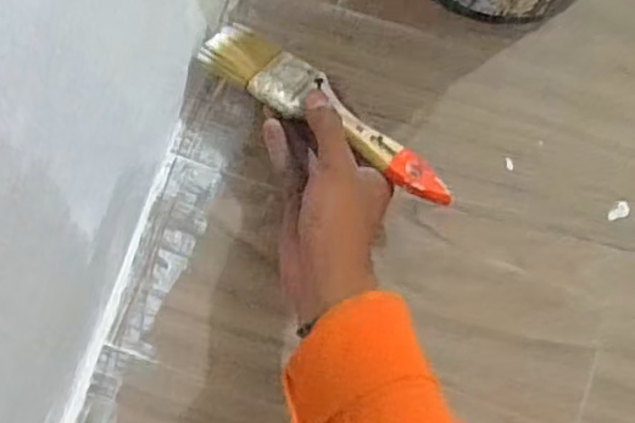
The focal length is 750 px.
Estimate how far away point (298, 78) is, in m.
0.519
